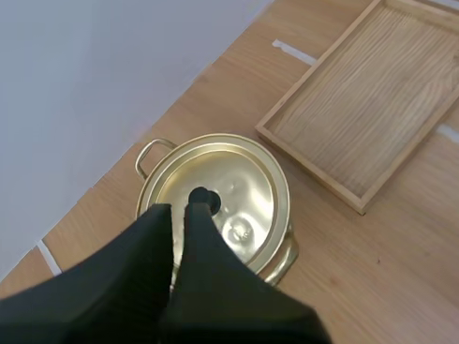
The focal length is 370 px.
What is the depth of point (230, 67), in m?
0.55
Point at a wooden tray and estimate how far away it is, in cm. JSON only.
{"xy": [385, 90], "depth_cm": 43.6}
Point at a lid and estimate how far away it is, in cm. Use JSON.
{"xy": [235, 188], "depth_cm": 37.3}
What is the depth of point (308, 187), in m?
0.42
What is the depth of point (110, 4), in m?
0.40
